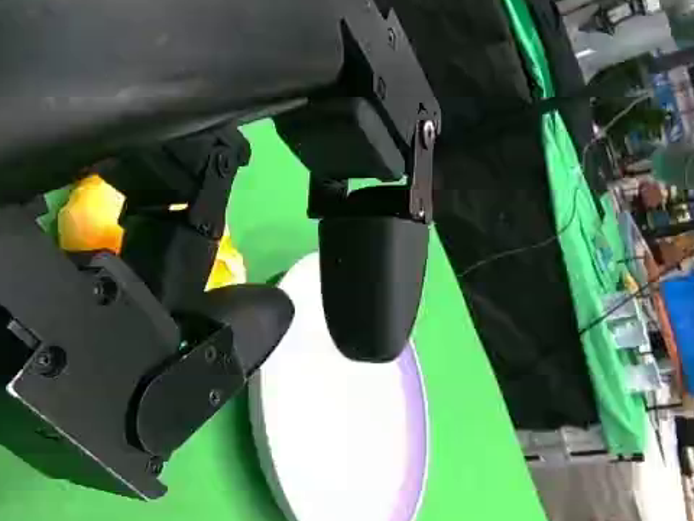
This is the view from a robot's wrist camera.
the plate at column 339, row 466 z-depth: 0.380 m.
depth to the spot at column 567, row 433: 1.114 m.
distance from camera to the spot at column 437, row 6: 0.999 m.
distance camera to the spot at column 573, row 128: 1.156 m.
